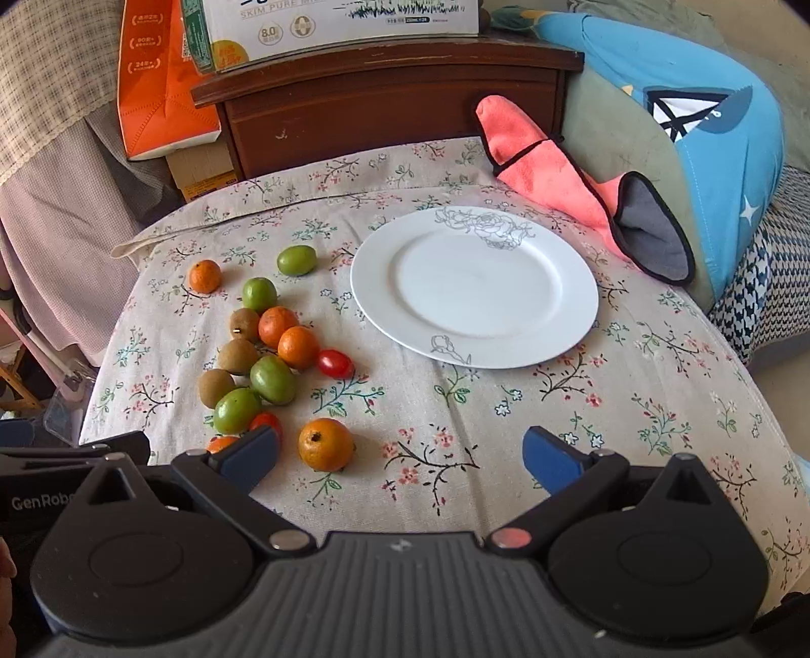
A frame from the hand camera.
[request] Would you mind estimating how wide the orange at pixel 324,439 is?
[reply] Best guess: 32 millimetres.
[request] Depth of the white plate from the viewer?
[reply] It's about 314 millimetres away.
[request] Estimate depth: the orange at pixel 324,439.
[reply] 205 millimetres, roughly.
